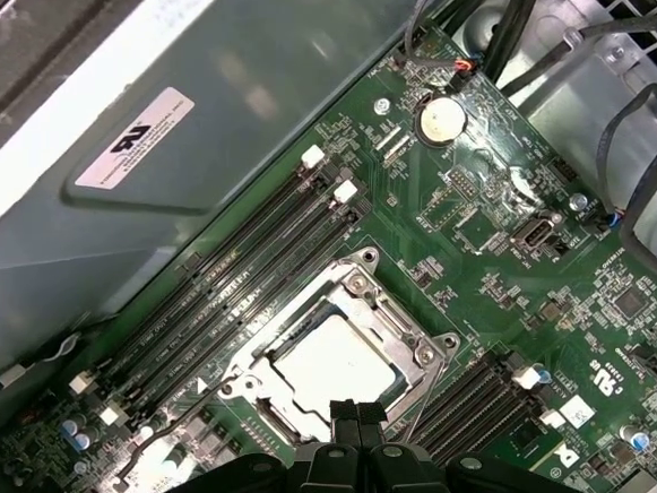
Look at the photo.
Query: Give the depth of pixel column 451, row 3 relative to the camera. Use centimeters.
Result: 21.6 centimetres
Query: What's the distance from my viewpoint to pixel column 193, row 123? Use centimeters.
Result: 11.8 centimetres
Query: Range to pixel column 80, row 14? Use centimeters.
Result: 6.1 centimetres
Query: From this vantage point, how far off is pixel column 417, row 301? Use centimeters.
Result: 21.1 centimetres
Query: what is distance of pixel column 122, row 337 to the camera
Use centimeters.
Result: 21.6 centimetres
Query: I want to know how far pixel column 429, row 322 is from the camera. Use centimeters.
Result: 21.2 centimetres
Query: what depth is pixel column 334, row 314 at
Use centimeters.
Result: 20.5 centimetres
